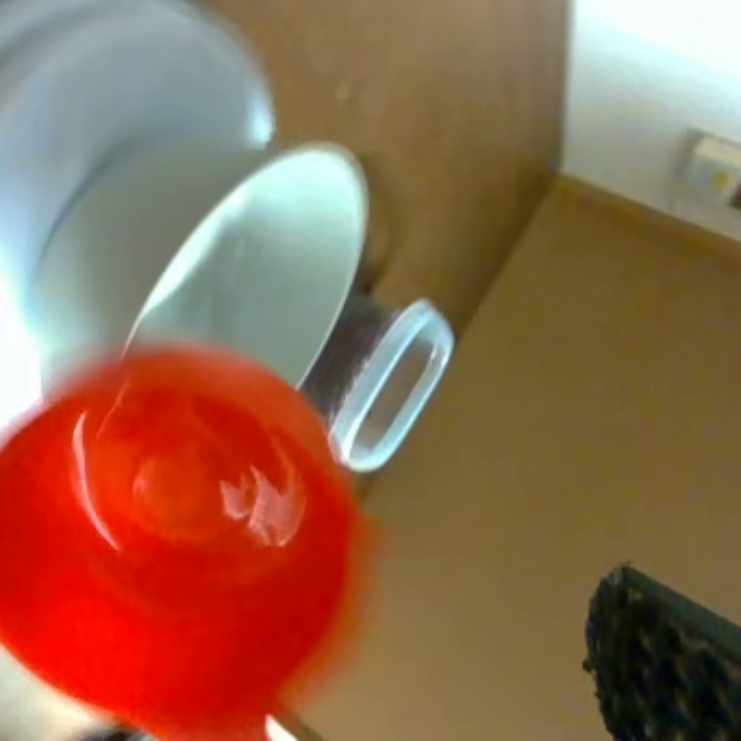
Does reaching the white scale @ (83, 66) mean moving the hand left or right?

left

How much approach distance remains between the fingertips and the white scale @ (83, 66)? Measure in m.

approximately 0.116 meters

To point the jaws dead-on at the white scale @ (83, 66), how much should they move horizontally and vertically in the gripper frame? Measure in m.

0.046 meters to the left, then 0.059 meters up

